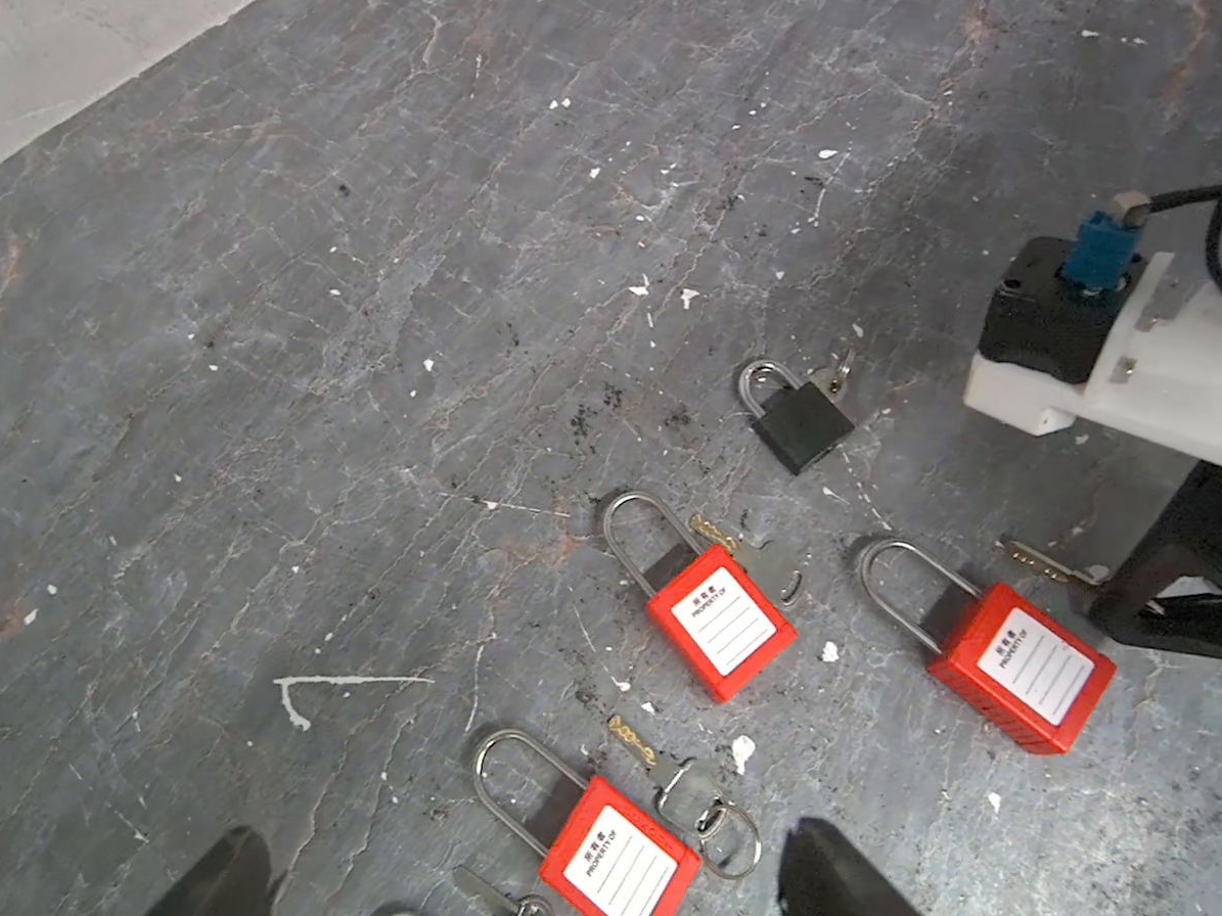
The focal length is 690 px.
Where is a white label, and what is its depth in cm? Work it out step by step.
Position in the image: (1034, 662)
Endpoints: (1015, 694), (1059, 635)
Apparent span = √((1059 − 1015)² + (694 − 635)²) = 74 px
Physical span ≈ 2.7 cm
Depth = focal length × physical span ÷ apparent span = 690 × 2.7 ÷ 74 = 25.2 cm
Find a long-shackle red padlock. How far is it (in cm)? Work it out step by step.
Position in the image: (714, 611)
Endpoints: (649, 616), (727, 551)
Apparent span = √((727 − 649)² + (616 − 551)²) = 102 px
Physical span ≈ 4.0 cm
Depth = focal length × physical span ÷ apparent span = 690 × 4.0 ÷ 102 = 27.1 cm
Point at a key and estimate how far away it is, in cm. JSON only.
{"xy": [523, 914], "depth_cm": 25.6}
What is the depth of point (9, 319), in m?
0.384
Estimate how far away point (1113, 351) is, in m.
0.192
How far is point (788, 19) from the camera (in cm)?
40.2
